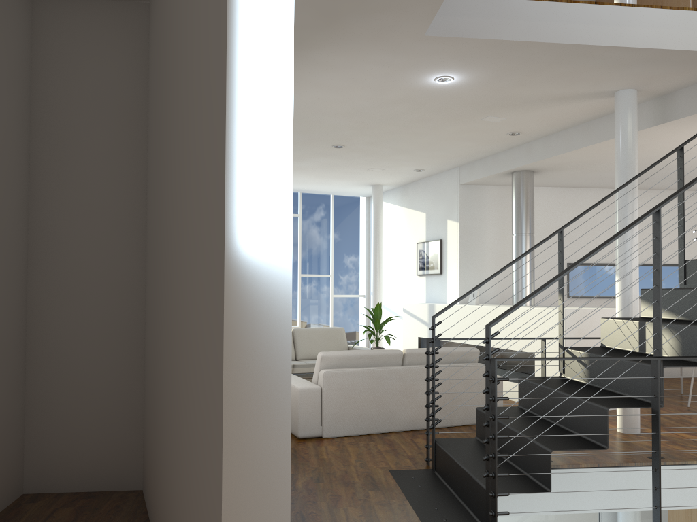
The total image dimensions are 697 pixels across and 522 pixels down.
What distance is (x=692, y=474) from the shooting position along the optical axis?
3489mm

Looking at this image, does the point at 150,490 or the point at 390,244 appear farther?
the point at 390,244

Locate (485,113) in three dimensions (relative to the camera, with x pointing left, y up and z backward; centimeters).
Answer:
(-110, 130, -482)

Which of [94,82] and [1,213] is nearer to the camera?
[1,213]

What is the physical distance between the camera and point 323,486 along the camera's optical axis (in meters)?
3.01

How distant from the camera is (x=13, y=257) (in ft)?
8.99

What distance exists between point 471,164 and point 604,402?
440cm

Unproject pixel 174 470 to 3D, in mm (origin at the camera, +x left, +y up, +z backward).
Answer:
(516, -575, -1792)

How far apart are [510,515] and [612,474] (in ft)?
2.11

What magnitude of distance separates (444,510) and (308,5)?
250cm

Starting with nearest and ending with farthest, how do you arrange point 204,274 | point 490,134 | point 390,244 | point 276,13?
point 276,13, point 204,274, point 490,134, point 390,244

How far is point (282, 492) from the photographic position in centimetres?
117

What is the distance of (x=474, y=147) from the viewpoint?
5.95 m

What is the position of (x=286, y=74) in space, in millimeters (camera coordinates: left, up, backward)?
(122, 402, -1196)

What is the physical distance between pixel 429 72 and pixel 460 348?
1963 mm

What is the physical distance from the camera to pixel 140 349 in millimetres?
2951

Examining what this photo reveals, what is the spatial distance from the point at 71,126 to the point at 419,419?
2.85 metres

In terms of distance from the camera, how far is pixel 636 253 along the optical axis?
4.21 meters

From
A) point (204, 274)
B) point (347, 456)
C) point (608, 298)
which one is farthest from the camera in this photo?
point (608, 298)

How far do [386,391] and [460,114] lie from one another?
230 cm

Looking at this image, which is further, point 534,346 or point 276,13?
point 534,346

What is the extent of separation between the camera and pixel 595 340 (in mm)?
4970

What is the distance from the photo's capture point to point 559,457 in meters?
3.56
